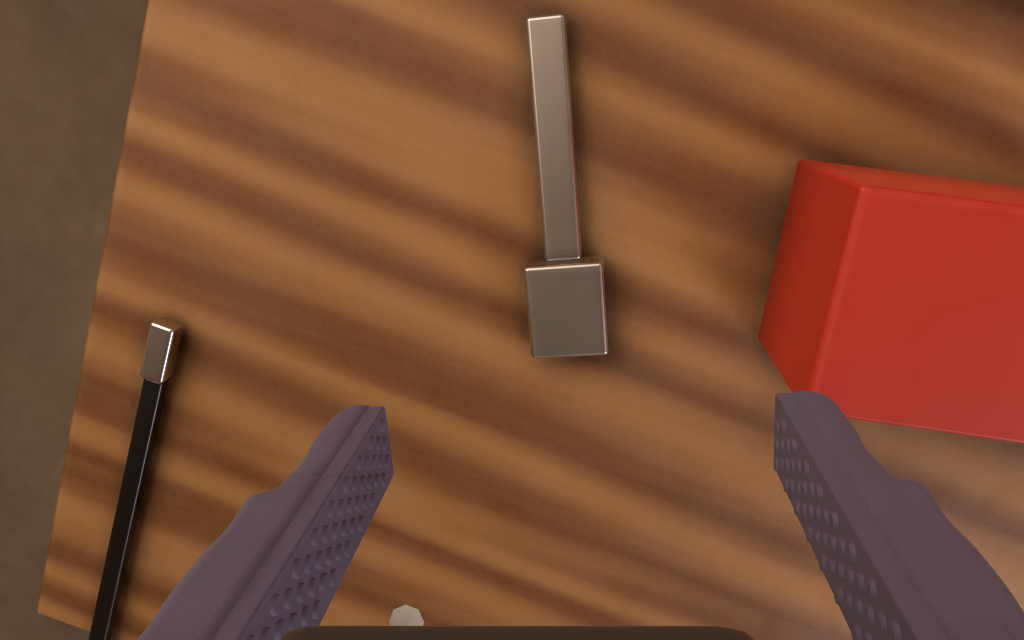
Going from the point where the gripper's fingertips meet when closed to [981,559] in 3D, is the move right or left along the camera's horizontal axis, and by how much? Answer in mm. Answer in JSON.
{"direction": "right", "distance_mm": 47}

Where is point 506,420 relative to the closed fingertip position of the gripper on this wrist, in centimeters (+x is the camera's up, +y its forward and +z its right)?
(-2.3, 20.5, -1.6)

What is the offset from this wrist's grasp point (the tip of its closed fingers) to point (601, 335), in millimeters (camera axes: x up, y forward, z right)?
(18, 172, 25)

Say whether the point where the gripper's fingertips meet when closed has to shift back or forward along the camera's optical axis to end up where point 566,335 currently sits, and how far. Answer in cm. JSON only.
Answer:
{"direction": "forward", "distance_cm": 17.4}

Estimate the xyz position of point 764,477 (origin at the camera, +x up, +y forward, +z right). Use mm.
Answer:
(-74, 368, 119)

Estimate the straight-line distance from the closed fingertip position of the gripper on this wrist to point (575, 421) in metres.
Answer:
0.20

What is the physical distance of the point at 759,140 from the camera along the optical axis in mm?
323

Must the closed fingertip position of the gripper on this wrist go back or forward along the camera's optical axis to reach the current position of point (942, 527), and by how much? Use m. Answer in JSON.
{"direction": "back", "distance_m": 0.057}

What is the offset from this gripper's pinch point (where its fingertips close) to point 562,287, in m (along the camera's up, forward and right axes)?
(0.038, 0.168, 0.008)

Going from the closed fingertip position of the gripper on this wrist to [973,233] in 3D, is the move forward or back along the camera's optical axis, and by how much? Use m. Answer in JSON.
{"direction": "forward", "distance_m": 0.082}

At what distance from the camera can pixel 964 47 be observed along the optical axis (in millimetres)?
305

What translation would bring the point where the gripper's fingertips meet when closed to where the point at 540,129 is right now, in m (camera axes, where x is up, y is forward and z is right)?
(0.103, 0.155, -0.002)

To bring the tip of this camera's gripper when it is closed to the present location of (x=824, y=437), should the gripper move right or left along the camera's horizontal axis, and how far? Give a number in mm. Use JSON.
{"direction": "right", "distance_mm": 41}

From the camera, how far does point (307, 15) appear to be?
32.5 centimetres

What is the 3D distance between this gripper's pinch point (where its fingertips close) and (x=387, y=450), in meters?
0.04

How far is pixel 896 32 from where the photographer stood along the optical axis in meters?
0.31

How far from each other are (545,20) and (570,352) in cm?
13.7

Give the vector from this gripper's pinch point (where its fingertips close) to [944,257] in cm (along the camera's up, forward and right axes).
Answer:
(4.5, 8.5, 12.5)
